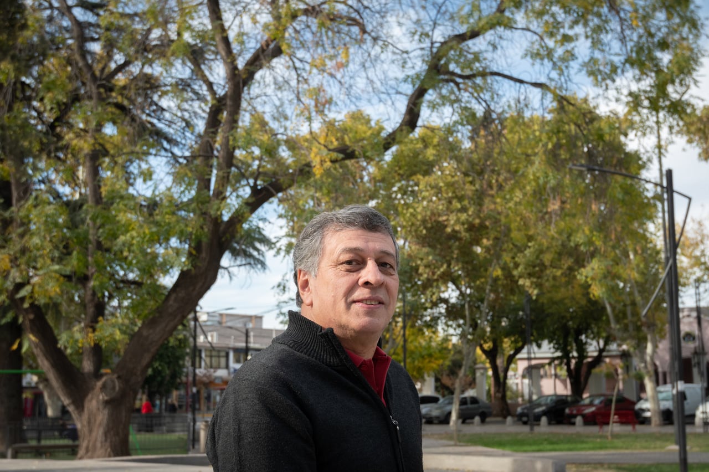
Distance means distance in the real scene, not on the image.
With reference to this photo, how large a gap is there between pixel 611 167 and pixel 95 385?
11.0m

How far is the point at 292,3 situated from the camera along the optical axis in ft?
47.9

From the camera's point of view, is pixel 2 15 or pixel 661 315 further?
pixel 661 315

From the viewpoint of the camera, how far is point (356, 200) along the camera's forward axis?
15.5m

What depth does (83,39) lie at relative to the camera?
17.5m

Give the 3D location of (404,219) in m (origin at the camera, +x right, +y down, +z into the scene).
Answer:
(1.85, -0.61, 32.00)

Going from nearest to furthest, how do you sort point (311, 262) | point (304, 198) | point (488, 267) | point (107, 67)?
1. point (311, 262)
2. point (304, 198)
3. point (107, 67)
4. point (488, 267)

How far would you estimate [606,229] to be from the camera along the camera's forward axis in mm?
15703

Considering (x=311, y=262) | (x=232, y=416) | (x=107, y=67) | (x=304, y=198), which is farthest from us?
(x=107, y=67)

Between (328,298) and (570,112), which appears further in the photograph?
(570,112)

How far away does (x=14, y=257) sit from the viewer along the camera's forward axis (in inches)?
625

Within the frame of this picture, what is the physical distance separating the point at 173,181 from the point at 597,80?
25.7 feet

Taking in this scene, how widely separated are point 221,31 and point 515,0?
5.17 m

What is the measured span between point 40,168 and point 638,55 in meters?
11.3

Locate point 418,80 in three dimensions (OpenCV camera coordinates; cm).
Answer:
(116, -281, 1548)

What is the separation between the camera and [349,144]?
622 inches

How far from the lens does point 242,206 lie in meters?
15.0

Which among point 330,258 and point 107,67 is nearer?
point 330,258

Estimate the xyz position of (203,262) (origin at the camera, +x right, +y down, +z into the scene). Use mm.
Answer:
(-2892, 513, 16328)

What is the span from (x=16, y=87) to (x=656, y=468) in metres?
14.9

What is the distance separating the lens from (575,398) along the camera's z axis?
4331cm

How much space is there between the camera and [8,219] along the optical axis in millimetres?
17000

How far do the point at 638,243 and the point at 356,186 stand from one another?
684 centimetres
